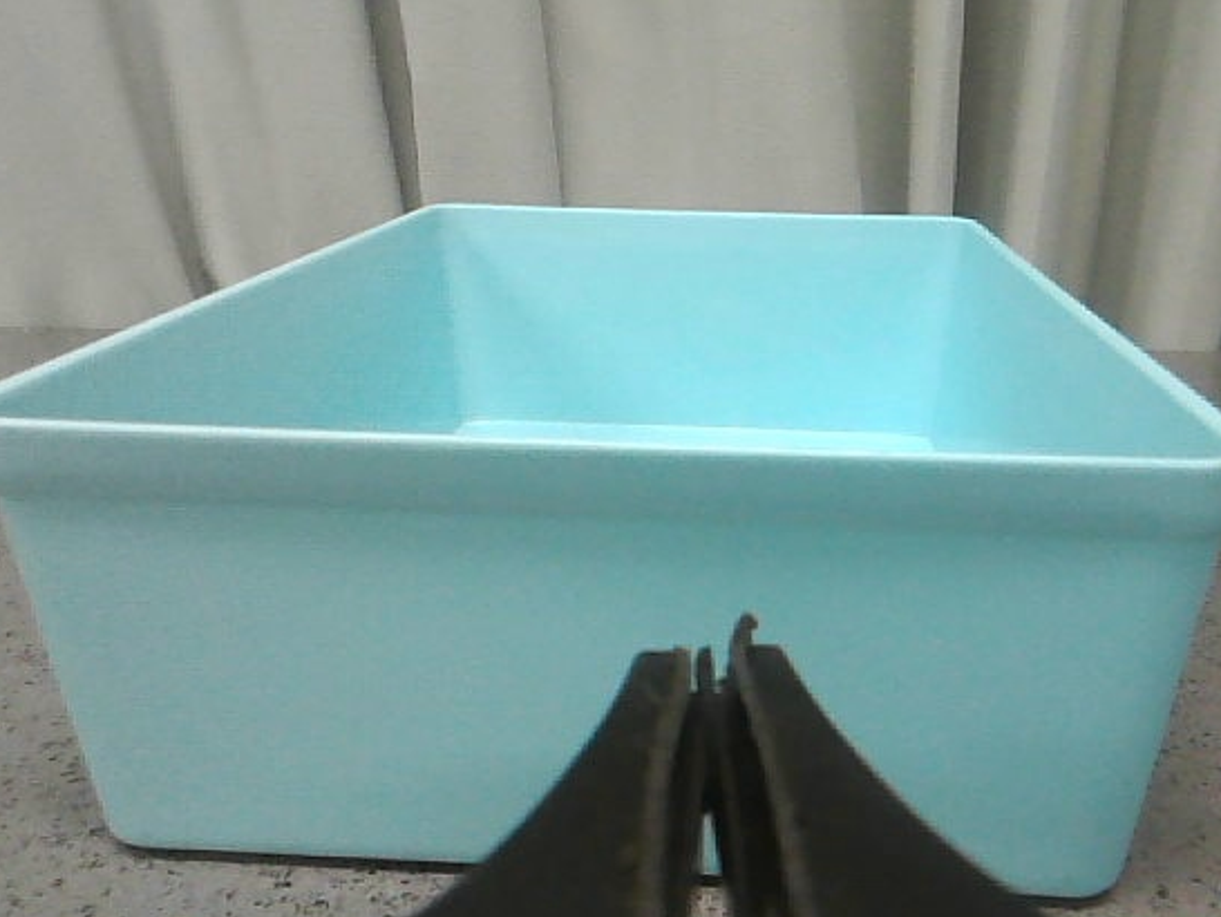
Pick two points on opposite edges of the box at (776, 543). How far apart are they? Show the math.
True size ~ 21.8 cm
Opposite edges: (4, 503), (1210, 567)
Size in pixels = sqrt((1210 - 4)**2 + (567 - 503)**2) = 1208 px
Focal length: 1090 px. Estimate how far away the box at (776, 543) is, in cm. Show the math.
Depth = focal length * true size / size in pixels = 1090 * 21.8 / 1208 = 19.7 cm
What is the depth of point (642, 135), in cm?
65.6
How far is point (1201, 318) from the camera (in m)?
0.69
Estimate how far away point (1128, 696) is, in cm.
20.8
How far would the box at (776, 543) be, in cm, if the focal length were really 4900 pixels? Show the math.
Depth = focal length * true size / size in pixels = 4900 * 21.8 / 1208 = 88.4 cm
